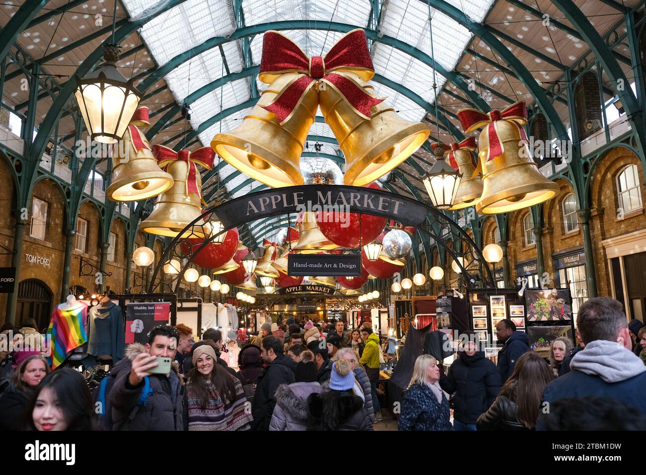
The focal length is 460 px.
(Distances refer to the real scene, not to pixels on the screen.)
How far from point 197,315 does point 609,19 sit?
1158 centimetres

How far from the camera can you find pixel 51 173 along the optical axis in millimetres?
13797

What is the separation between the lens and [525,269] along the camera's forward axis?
16.3m

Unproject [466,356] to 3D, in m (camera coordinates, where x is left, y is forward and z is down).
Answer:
(-1.52, 4.87, 1.26)

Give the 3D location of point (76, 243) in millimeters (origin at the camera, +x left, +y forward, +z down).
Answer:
(8656, 16125, 218)

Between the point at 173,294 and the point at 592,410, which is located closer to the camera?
the point at 592,410

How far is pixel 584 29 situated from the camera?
9422 millimetres

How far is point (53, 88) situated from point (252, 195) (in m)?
10.3

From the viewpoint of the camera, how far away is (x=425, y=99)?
17375 mm

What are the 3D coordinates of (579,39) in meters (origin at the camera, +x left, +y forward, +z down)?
(-6.33, 11.31, -4.90)

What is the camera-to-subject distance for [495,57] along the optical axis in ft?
41.3

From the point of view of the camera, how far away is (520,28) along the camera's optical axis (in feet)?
39.1

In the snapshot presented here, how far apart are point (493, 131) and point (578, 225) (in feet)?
37.2

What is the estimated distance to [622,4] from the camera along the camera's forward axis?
10031 mm

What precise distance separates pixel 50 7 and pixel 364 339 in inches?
430

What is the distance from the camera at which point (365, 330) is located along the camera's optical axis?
1136 centimetres

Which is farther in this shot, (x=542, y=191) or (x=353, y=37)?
(x=542, y=191)

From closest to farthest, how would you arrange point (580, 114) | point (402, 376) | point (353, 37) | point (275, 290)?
1. point (353, 37)
2. point (402, 376)
3. point (580, 114)
4. point (275, 290)

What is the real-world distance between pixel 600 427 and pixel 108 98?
133 inches

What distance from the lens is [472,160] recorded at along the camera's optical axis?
5.23 m

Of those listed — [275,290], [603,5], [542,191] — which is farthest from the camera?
[275,290]

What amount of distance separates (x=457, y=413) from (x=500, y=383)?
0.57 metres

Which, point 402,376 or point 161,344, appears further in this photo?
point 402,376
